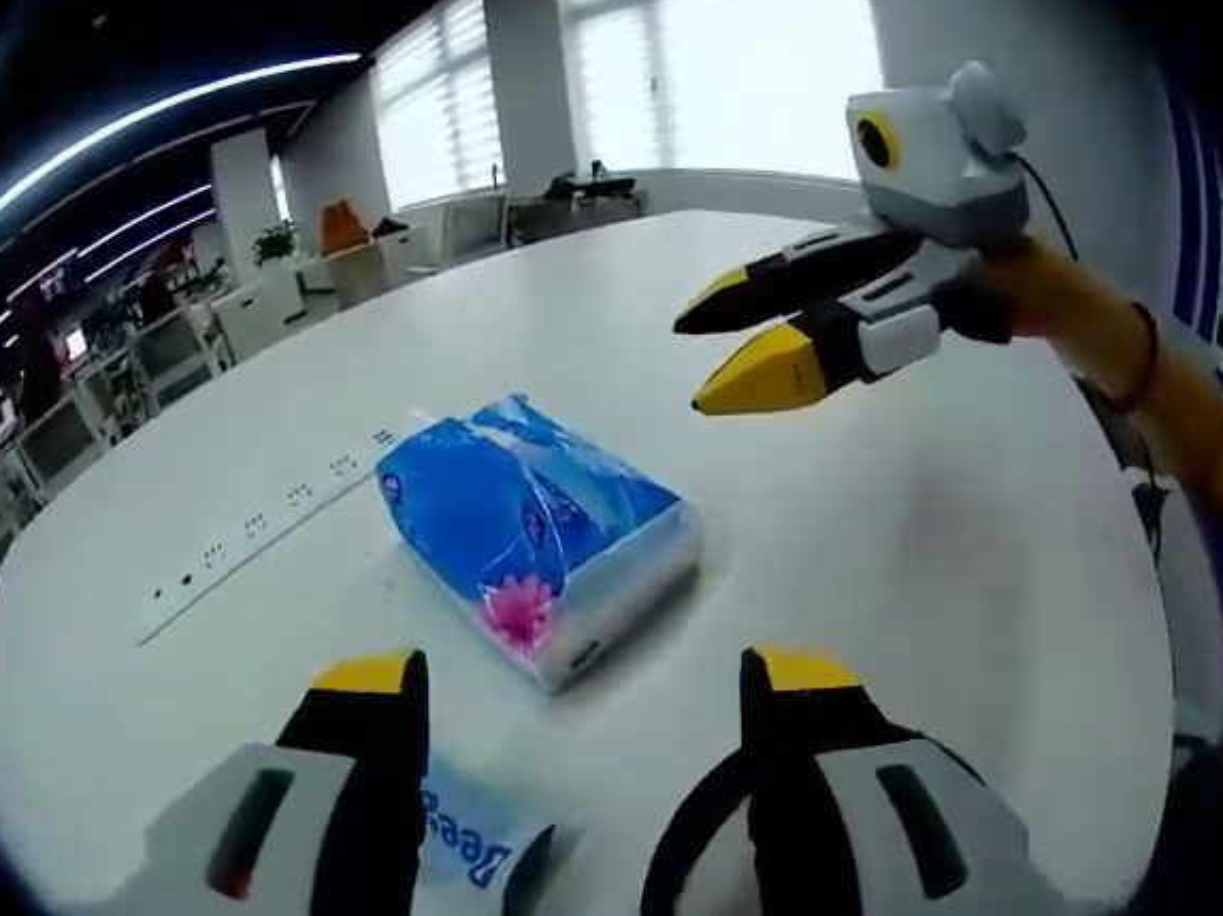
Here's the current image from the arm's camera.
- Reading across the image the way English is read, which one comes later, the white power strip or the tissue pack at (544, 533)?
- The tissue pack.
- To shift a digital zoom from framing the tissue pack to framing the white power strip, which horizontal direction must the view pan in the image, right or left?
- Left.
